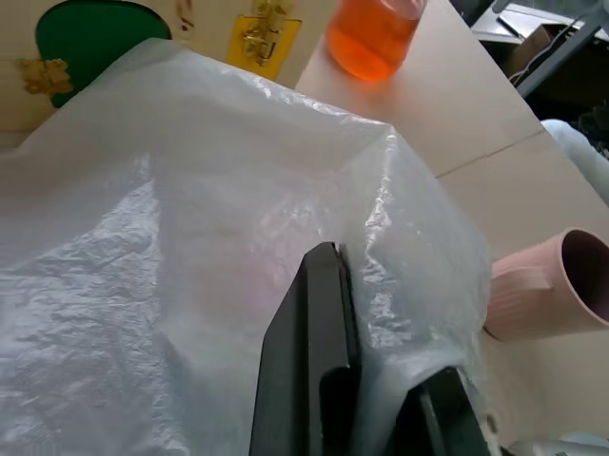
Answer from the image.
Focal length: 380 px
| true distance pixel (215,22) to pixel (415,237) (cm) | 20.9 |
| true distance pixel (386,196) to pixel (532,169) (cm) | 44.6 |
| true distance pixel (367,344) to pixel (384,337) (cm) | 0.3 |
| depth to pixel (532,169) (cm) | 45.1 |
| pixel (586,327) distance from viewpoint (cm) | 25.1 |
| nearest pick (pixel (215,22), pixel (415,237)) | pixel (415,237) |
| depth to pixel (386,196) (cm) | 9.2 |
